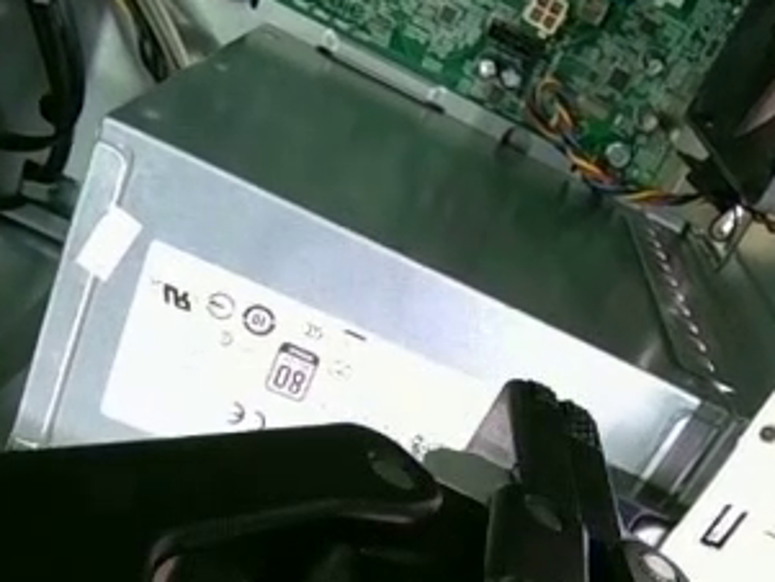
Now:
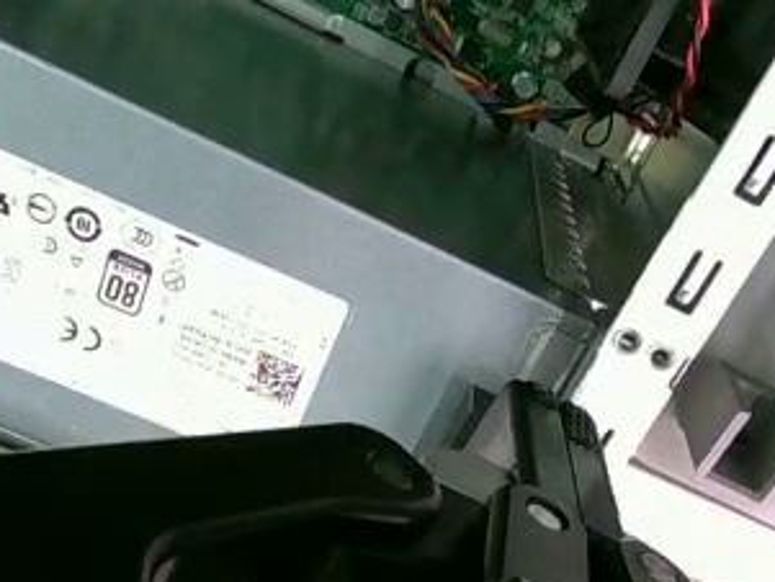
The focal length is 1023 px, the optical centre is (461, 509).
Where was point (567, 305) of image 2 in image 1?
[700, 391]
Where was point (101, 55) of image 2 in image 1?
[273, 161]
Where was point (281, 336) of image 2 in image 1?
[435, 419]
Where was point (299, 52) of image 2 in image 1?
[413, 129]
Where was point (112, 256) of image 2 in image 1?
[283, 348]
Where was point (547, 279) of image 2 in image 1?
[679, 366]
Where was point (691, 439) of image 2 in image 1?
hidden
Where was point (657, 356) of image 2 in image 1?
out of view
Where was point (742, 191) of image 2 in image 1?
out of view
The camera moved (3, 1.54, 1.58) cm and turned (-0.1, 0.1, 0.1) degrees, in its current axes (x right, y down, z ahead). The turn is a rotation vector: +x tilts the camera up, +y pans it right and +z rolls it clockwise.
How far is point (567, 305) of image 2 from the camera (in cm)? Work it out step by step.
In image 1: (700, 391)
Lens distortion: small
Without the rotation = (700, 391) rotated by (0.1, -0.1, -0.1) degrees = (698, 389)
Shift in x = 698 - 567 = 131 px
Pixels from centre = 698 - 461 = 237 px
Depth = (focal length · move right - pixels from centre · move ahead) / shift = (1023 · 3 - 237 · 1.58) / 131 = (3069 - 374.46) / 131 = 2694.54 / 131 = 20.6 cm
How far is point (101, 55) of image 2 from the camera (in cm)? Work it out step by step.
In image 1: (273, 161)
Lens distortion: small
Without the rotation = (273, 161) rotated by (0.1, -0.1, -0.1) degrees = (270, 159)
Shift in x = 270 - 101 = 169 px
Pixels from centre = 270 - 461 = -191 px
Depth = (focal length · move right - pixels from centre · move ahead) / shift = (1023 · 3 - (-191) · 1.58) / 169 = (3069 - (-301.78)) / 169 = 3370.78 / 169 = 19.9 cm
